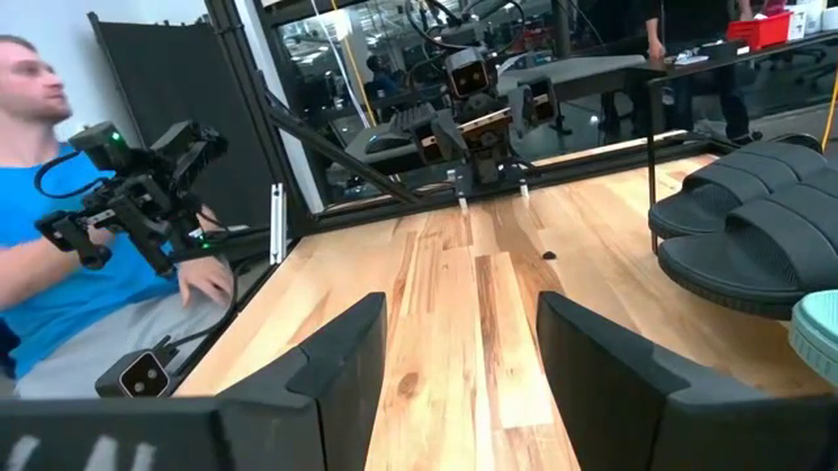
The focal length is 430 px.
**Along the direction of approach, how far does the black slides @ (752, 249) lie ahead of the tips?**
Around 17.6 cm.

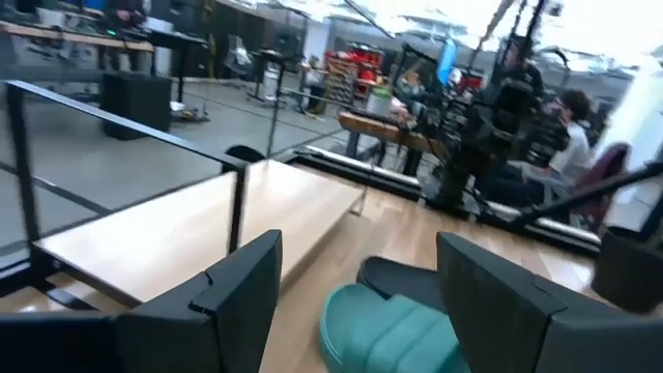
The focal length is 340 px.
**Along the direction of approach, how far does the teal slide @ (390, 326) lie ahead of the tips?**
Around 12.8 cm.

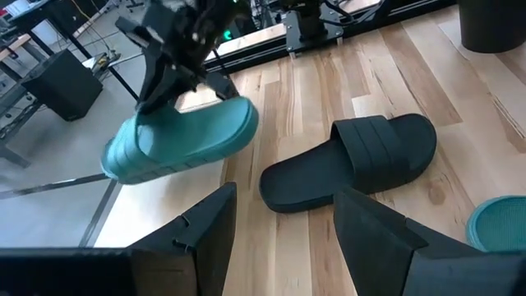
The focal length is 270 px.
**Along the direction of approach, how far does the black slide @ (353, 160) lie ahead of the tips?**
Around 19.5 cm.

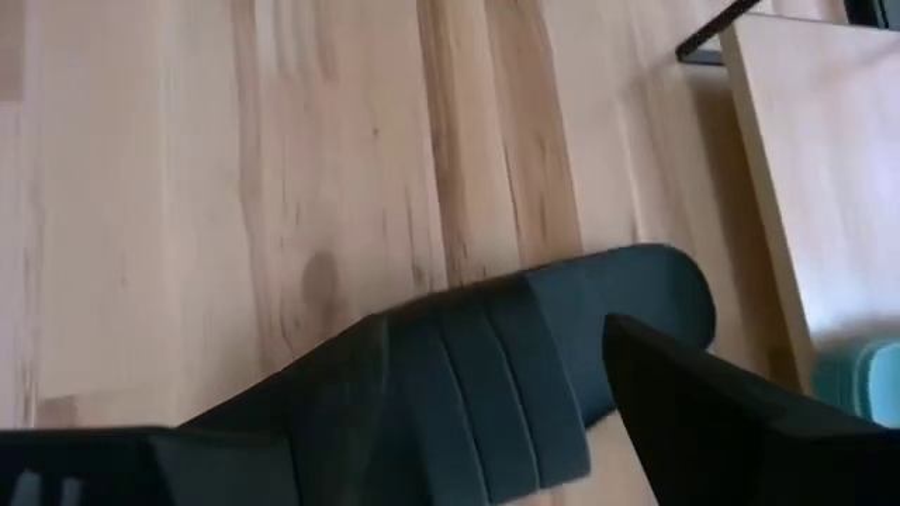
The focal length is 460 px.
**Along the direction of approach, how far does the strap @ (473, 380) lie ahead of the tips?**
Around 6.5 cm.

